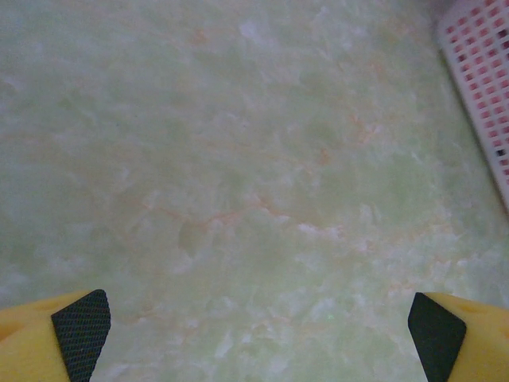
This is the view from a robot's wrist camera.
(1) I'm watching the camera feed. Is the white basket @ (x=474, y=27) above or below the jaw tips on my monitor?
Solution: above
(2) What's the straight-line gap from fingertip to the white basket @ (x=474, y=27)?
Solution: around 14.3 inches
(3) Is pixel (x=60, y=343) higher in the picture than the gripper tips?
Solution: no
